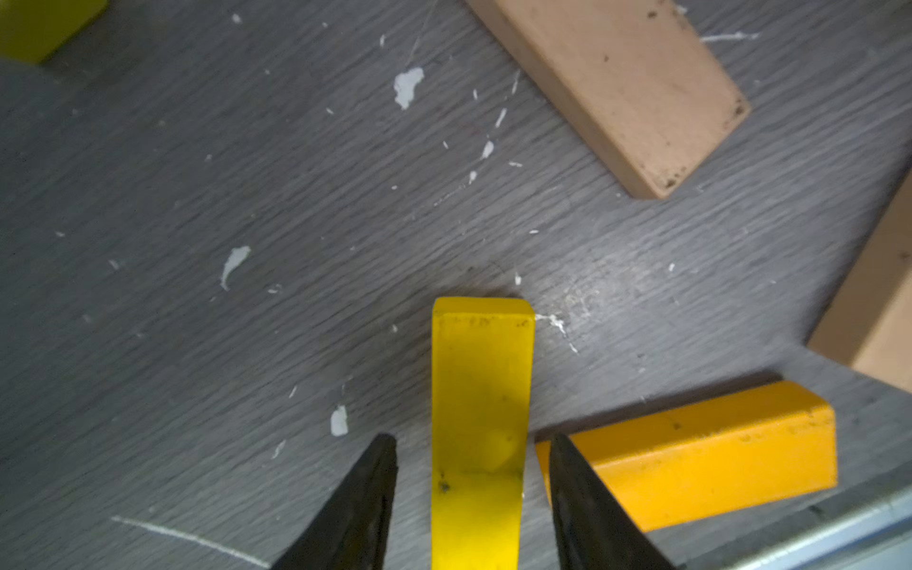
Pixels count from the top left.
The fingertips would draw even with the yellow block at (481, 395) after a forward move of 6 millimeters.
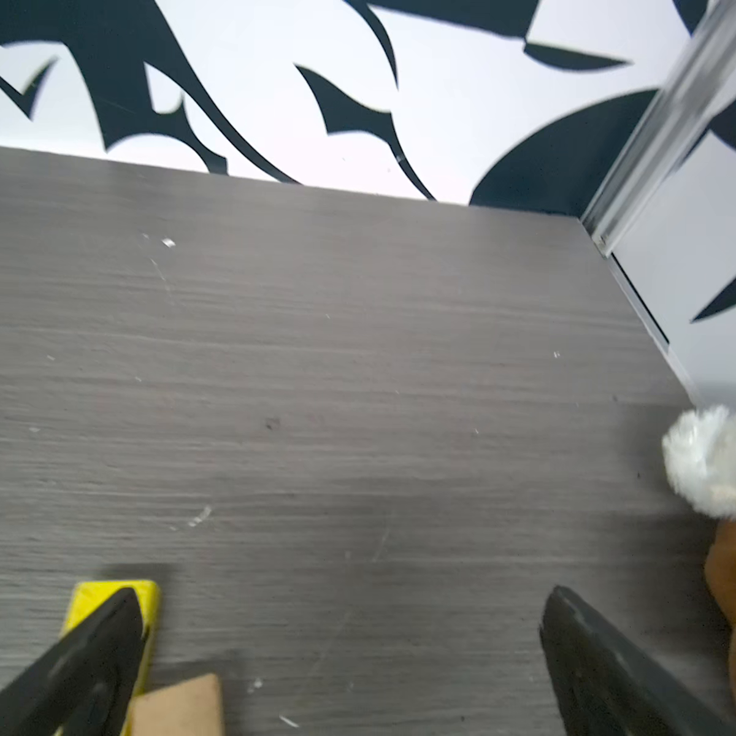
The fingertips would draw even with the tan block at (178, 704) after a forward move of 20 millimeters.
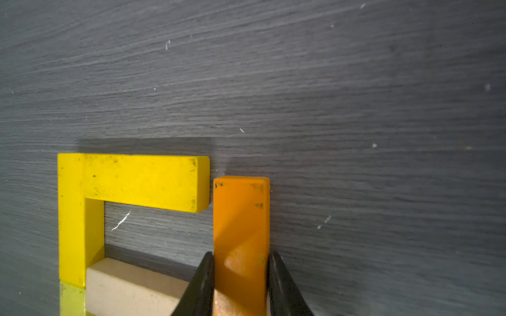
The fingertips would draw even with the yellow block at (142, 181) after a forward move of 27 millimeters.
